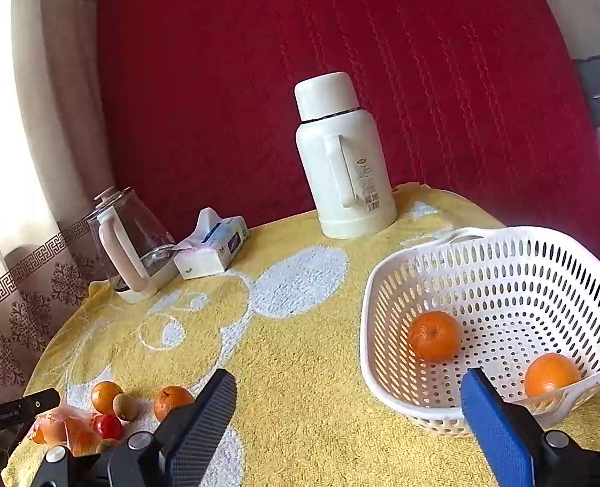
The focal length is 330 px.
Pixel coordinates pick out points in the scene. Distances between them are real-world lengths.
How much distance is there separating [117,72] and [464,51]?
1.28 m

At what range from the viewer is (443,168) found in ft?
3.03

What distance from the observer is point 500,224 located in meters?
0.40

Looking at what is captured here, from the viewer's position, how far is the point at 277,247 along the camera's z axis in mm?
542

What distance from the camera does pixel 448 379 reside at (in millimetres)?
203

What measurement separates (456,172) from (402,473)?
3.089 feet

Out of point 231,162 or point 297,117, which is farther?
point 231,162

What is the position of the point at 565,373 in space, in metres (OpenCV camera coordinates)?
(0.152, 0.071, 0.133)

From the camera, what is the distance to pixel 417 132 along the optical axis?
3.025 feet

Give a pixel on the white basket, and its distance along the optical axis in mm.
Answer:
(510, 235), 226 mm

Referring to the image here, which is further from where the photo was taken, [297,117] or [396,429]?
[297,117]

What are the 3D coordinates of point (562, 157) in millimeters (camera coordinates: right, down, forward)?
(841, -321, 806)

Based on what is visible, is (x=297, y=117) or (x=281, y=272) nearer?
(x=281, y=272)

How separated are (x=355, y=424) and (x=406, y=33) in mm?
1089

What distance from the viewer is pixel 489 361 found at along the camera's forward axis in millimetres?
201

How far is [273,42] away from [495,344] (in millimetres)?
1082

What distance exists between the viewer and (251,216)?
3.638 feet

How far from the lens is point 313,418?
21.8cm
